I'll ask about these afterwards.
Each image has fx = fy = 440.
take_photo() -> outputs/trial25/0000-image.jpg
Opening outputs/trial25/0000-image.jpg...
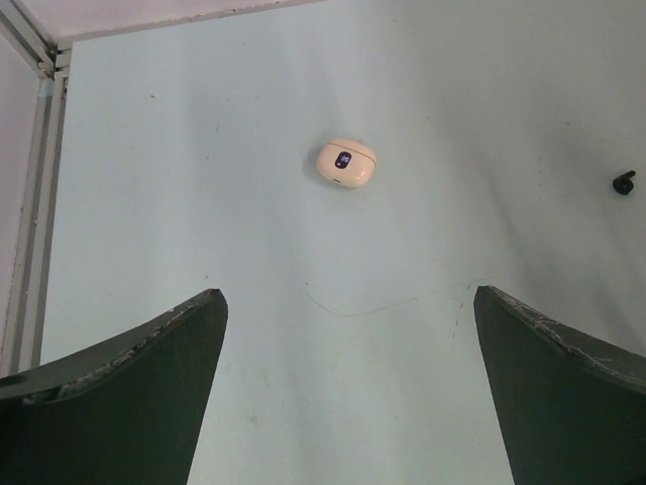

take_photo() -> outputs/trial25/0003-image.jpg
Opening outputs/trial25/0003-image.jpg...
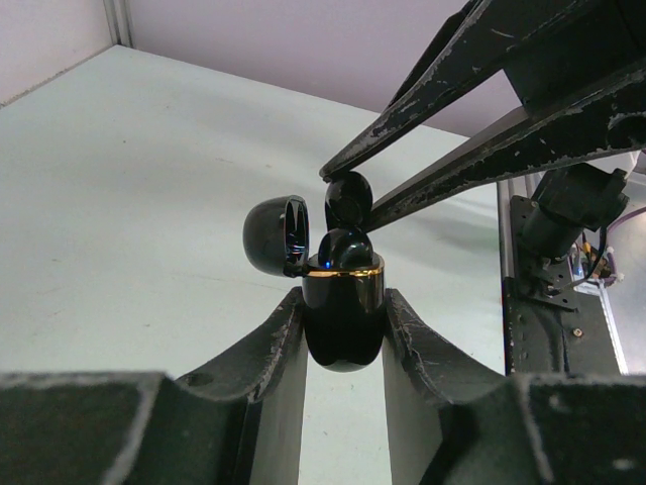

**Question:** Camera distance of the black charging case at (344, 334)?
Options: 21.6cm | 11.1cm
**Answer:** 11.1cm

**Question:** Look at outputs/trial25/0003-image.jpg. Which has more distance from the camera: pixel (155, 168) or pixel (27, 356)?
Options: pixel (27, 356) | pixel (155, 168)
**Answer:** pixel (155, 168)

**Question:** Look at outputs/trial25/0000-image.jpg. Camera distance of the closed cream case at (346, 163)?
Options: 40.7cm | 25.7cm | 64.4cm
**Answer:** 40.7cm

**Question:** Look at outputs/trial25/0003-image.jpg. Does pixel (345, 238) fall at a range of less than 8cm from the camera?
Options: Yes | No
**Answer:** No

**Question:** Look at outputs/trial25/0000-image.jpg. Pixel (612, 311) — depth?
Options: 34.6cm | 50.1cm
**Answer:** 34.6cm

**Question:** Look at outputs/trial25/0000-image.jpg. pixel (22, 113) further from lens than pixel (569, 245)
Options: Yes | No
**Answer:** Yes

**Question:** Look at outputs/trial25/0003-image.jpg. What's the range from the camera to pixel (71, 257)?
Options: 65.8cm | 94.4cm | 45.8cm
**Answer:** 45.8cm

